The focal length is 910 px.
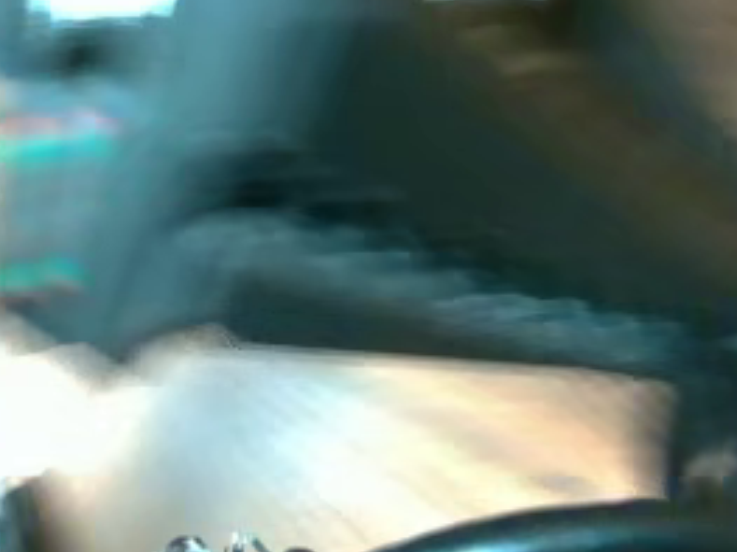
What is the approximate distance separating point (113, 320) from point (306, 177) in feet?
0.117

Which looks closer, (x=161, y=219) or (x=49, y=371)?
(x=161, y=219)

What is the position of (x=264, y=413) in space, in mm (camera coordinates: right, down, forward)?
(-34, 44, 292)

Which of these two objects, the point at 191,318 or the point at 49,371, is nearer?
the point at 191,318

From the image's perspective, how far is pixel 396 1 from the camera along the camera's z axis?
0.074 metres

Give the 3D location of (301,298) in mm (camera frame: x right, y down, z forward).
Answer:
(-8, 2, 100)

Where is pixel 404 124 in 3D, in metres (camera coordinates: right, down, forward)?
(0.003, -0.013, 0.081)

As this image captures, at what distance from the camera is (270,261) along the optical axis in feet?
0.315

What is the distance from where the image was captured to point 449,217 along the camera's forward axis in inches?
3.55

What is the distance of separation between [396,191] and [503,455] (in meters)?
0.135

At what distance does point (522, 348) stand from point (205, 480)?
0.227m

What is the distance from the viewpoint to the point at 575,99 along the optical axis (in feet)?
0.293

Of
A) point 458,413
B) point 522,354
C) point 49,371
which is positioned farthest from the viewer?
point 49,371

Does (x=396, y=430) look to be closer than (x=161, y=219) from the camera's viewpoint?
No

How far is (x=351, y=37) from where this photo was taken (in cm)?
7.5

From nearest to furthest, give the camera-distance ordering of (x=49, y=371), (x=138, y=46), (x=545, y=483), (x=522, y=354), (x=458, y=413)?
(x=138, y=46) < (x=522, y=354) < (x=545, y=483) < (x=458, y=413) < (x=49, y=371)

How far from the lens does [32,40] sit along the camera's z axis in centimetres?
9.1

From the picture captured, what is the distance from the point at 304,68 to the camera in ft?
0.253

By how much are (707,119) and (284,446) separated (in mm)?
191

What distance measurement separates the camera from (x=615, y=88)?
4.35 inches

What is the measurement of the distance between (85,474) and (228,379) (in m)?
0.123

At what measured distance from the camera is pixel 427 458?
0.751 feet

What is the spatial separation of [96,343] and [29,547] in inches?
12.96
